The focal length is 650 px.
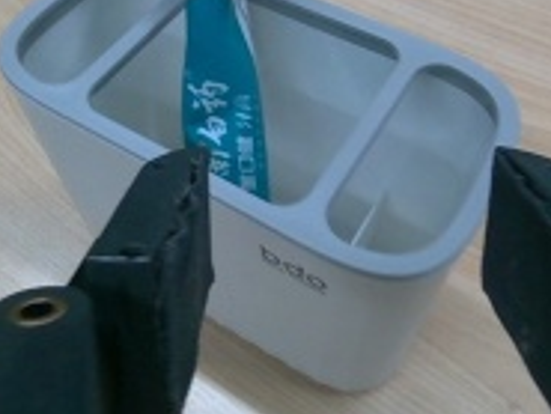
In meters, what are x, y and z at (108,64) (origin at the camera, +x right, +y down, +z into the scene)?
(-0.049, -0.042, 0.187)

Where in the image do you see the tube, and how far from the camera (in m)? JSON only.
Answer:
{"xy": [212, 52], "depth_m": 0.187}

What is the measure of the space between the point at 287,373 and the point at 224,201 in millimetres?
113

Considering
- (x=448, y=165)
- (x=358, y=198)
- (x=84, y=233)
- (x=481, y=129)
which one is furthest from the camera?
(x=84, y=233)

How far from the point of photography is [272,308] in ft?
0.679

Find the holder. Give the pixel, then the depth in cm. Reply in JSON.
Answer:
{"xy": [335, 314], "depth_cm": 18.4}

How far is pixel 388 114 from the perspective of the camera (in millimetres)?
175

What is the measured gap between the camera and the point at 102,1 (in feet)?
0.728

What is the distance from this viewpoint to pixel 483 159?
0.179m

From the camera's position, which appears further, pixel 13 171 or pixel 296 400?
pixel 13 171

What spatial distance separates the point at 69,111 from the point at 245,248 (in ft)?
0.202

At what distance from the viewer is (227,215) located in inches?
6.64

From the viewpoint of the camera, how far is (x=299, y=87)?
22.2cm

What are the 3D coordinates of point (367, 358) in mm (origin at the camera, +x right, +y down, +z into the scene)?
(30, 48, 211)

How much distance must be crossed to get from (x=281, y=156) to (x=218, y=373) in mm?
87

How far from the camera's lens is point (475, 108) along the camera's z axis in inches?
7.30

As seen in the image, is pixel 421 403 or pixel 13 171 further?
pixel 13 171

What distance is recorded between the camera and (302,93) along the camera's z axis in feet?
0.734

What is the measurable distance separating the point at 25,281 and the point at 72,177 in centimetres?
7.9
